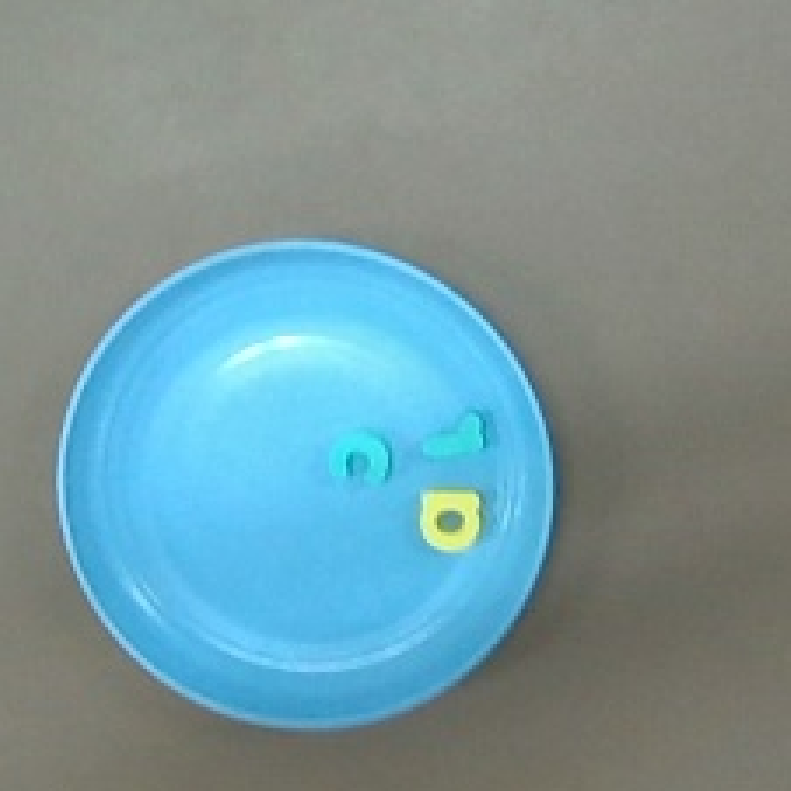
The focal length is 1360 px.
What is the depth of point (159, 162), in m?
0.546
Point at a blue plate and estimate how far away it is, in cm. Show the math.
Location: (211, 565)
Edge pixels: (57, 486), (554, 486)
Size in the image = 554 - 57 = 497 px
True size ~ 20.0 cm
Depth = focal length * true size / size in the image = 1360 * 20.0 / 497 = 54.7 cm
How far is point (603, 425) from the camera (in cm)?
56.2
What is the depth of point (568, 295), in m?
0.553
